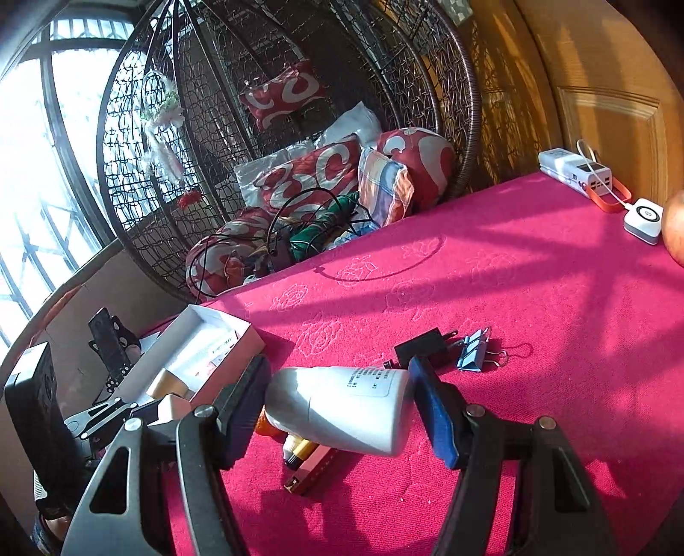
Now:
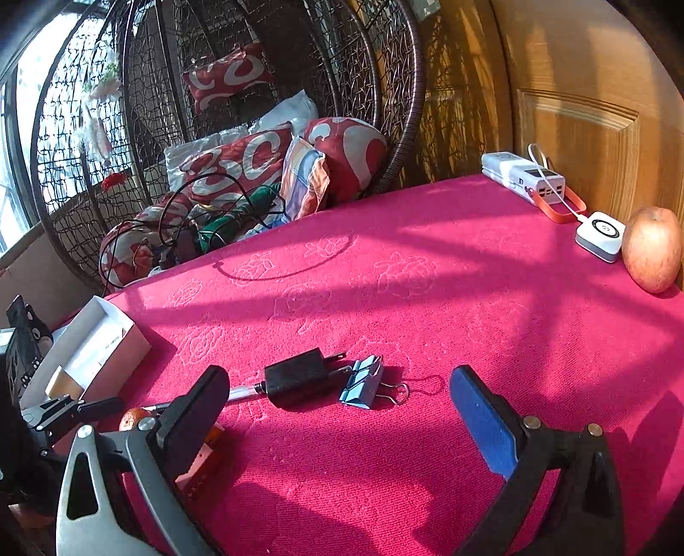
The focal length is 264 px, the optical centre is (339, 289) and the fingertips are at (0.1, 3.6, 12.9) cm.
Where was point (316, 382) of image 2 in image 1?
[438, 355]
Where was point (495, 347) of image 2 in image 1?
[567, 320]
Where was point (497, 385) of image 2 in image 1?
[571, 348]
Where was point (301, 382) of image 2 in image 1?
[426, 355]
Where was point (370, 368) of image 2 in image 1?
[480, 339]
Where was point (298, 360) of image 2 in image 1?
[422, 339]
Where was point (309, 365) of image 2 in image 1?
[431, 341]
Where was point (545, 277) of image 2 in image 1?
[601, 260]
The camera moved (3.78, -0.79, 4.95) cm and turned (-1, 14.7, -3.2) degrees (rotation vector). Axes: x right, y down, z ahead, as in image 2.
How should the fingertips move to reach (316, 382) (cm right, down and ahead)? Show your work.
In image 1: (438, 355)
Lens distortion: too large to triangulate
Depth ≈ 15.3 cm
Right of the camera ≈ -1.4 cm
Down from the camera ≈ 5.7 cm
From the fingertips = (right, down, depth) - fingertips = (-1.4, 5.7, 15.3) - (0.1, 3.6, 12.9) = (-1.5, 2.1, 2.4) cm
Would the fingertips close on that exact spot? no
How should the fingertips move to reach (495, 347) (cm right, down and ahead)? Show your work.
In image 1: (567, 320)
Lens distortion: too large to triangulate
Depth ≈ 15.3 cm
Right of the camera ≈ 10.6 cm
Down from the camera ≈ 4.0 cm
From the fingertips = (right, down, depth) - fingertips = (10.6, 4.0, 15.3) - (0.1, 3.6, 12.9) = (10.5, 0.4, 2.4) cm
Would the fingertips close on that exact spot? no
